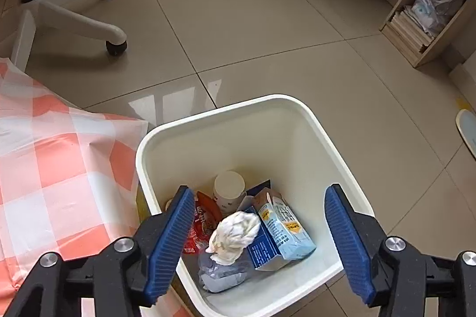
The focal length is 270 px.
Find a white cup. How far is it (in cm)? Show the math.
Position in the image: (229, 185)
Opposite edges: (213, 193), (244, 193)
Span in pixels = 244 − 213 = 31 px
Physical span ≈ 5.3 cm
Depth = focal length × physical span ÷ span in pixels = 270 × 5.3 ÷ 31 = 46.2 cm
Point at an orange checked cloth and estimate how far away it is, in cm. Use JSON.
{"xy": [33, 175], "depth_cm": 20.9}
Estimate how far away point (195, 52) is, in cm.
72.0
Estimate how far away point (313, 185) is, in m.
0.376
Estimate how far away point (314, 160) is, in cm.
36.0
